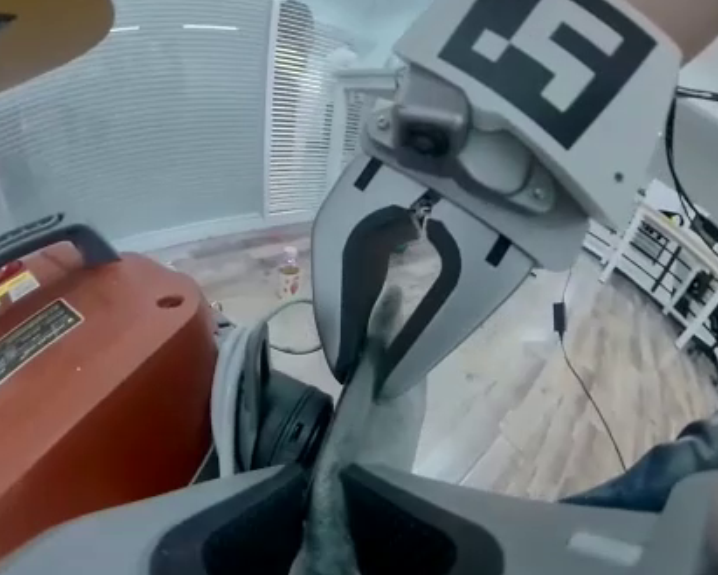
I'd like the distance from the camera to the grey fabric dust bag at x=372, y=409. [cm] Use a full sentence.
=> In camera coordinates, the grey fabric dust bag at x=372, y=409 has a depth of 12.1 cm.
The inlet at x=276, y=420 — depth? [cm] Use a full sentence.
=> Relative to the camera, the inlet at x=276, y=420 sits at a depth of 10.6 cm.
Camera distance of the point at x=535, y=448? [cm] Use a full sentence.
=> Looking through the camera, the point at x=535, y=448 is about 55.9 cm away.
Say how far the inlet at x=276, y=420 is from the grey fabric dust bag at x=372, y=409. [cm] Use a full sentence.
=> A straight line from the inlet at x=276, y=420 to the grey fabric dust bag at x=372, y=409 would be 4.8 cm long.
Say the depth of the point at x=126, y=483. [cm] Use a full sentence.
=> From the look of it, the point at x=126, y=483 is 5.3 cm from the camera.
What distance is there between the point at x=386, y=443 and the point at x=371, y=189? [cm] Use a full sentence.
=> The distance separating the point at x=386, y=443 and the point at x=371, y=189 is roughly 12.3 cm.
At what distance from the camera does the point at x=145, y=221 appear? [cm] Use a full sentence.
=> The range from the camera to the point at x=145, y=221 is 88.9 cm.
